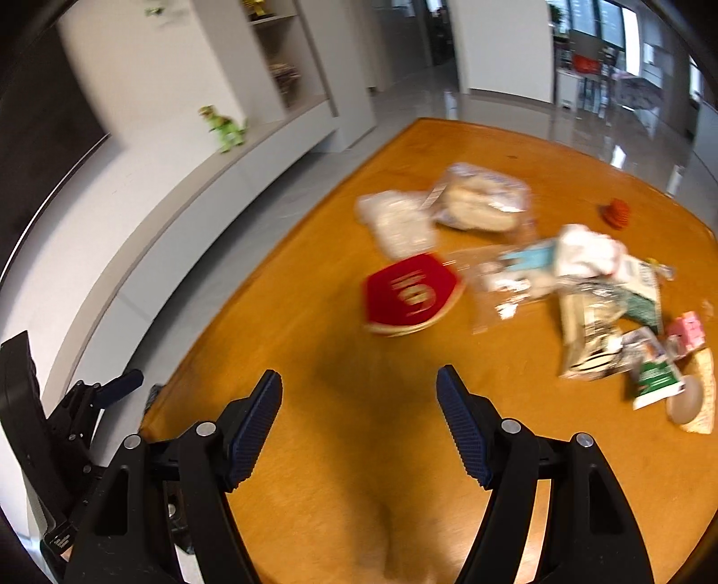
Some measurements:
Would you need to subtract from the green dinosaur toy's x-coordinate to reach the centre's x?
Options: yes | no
no

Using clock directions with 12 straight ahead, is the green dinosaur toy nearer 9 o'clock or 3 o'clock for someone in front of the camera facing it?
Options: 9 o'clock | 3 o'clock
3 o'clock

